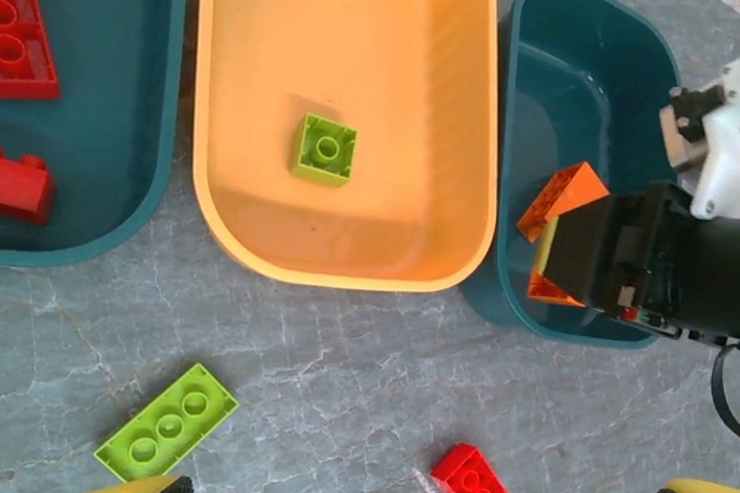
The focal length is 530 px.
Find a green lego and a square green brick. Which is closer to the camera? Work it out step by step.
Green lego: at (157, 440), depth ≈ 26.7 cm
Square green brick: at (323, 149), depth ≈ 30.9 cm
Compare the depths: 26.7 < 30.9
Answer: green lego
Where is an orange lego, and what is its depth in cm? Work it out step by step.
Location: (574, 186)
Endpoints: (517, 224), (596, 175)
Apparent size = √((596 − 517)² + (224 − 175)²) = 93 px
True size ≈ 6.8 cm
Depth = focal length × true size ÷ apparent size = 530 × 6.8 ÷ 93 = 38.8 cm
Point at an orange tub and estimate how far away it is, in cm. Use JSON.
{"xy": [392, 62], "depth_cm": 35.0}
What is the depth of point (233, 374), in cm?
29.4
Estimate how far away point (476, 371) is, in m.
0.37
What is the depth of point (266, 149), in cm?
30.6
